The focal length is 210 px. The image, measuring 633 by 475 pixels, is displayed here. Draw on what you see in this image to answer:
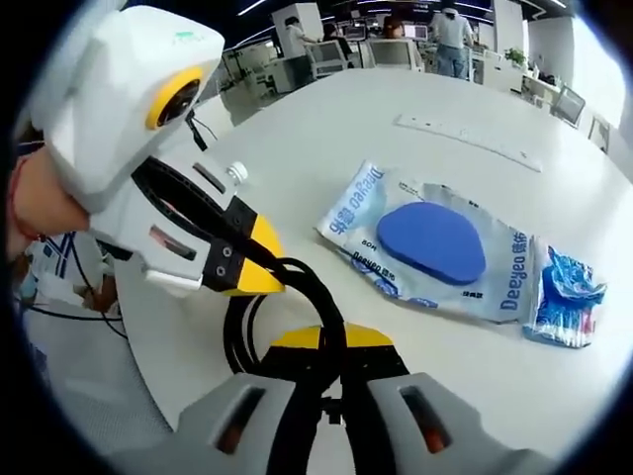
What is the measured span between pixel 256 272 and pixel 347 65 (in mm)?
3001

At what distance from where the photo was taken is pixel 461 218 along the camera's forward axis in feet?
0.59

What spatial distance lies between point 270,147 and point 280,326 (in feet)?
1.07

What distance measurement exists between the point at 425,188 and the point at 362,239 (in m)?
0.10

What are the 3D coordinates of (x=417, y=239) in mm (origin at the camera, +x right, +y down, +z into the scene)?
(83, 9, 180)

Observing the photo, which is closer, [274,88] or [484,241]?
[484,241]

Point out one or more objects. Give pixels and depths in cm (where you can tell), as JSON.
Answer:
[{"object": "bottle", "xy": [233, 174]}, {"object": "long white strip", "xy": [471, 139], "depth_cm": 28.0}, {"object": "small crinkled blue wrapper", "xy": [564, 296]}, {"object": "black cable", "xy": [312, 296]}]

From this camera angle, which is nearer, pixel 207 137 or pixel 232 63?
pixel 207 137

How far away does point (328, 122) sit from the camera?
394mm

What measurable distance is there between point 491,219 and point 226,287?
24.3cm

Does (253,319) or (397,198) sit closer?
(253,319)

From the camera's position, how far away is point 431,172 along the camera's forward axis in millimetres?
246

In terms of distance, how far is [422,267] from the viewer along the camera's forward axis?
6.57 inches

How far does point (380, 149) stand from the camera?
29.5 cm

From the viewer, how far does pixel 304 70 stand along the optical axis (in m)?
2.67

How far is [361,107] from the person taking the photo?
1.381ft

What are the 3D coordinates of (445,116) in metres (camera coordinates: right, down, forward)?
(0.249, -0.242, 0.343)

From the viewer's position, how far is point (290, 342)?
83mm
